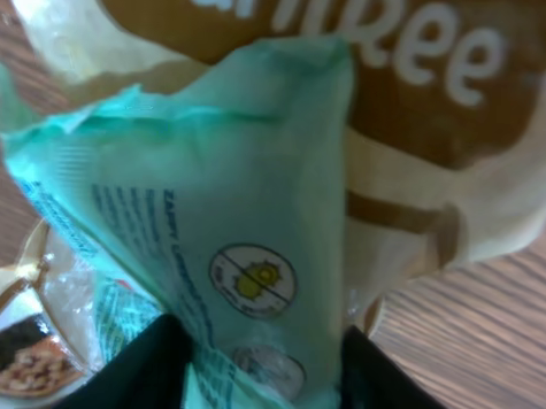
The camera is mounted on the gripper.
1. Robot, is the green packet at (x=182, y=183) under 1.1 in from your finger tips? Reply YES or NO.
NO
